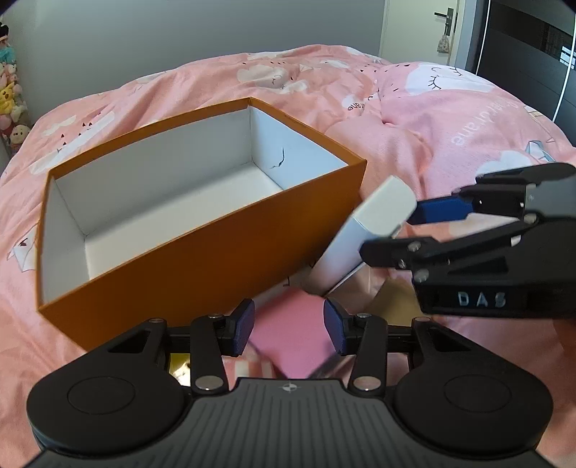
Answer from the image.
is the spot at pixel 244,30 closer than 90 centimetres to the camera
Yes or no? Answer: no
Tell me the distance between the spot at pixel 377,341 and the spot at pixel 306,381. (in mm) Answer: roughly 32 millimetres
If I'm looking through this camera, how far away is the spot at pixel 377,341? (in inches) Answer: roughly 3.2 inches
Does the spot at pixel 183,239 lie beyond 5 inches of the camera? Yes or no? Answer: yes
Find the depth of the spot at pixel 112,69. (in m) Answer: roughly 1.270 metres
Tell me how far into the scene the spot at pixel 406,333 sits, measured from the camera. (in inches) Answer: roughly 3.6 inches
